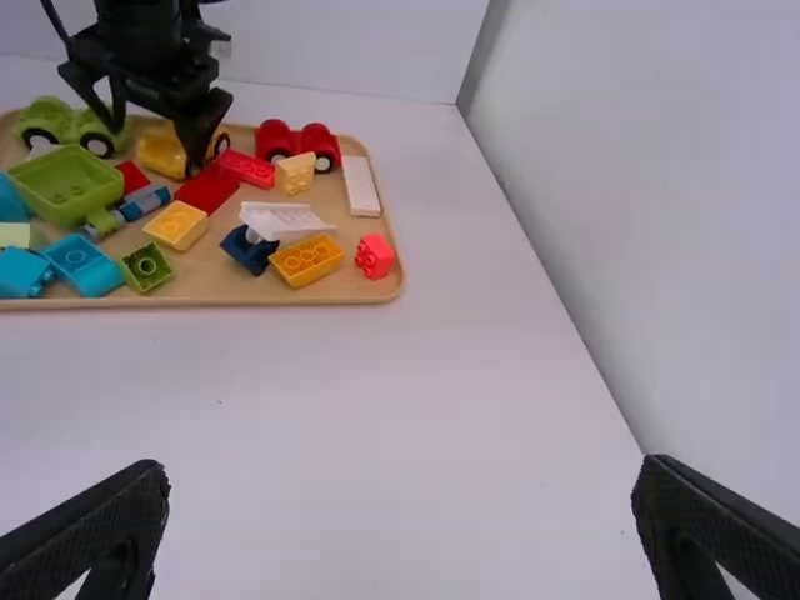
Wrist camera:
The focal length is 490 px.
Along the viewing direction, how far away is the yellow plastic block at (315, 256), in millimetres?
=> Around 451 millimetres
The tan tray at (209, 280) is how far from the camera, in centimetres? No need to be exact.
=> Around 43 centimetres
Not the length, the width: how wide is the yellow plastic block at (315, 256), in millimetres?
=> Around 40 millimetres
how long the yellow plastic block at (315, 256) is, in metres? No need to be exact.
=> Around 0.06 metres
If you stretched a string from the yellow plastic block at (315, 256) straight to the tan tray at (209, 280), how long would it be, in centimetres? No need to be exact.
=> Around 10 centimetres
